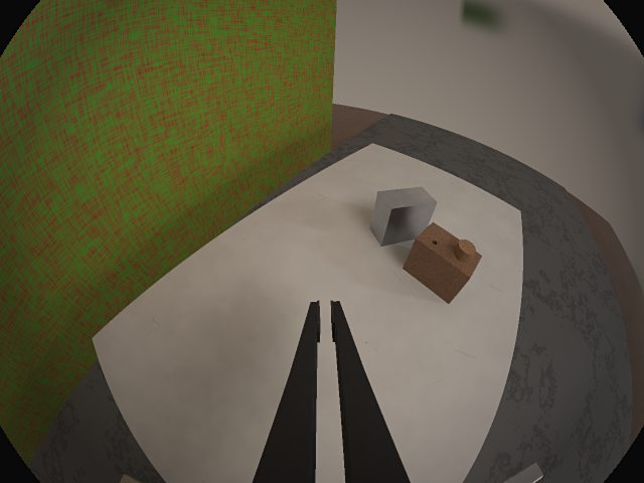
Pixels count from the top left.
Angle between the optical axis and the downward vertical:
44°
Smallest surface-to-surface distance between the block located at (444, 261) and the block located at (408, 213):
0.8 inches
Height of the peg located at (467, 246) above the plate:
0.5 inches
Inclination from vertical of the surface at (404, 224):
0°
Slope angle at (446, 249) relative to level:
0°
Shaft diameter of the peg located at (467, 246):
0.8 inches
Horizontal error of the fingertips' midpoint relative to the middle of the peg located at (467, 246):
6.0 inches
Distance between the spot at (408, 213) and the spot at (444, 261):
2.7 inches
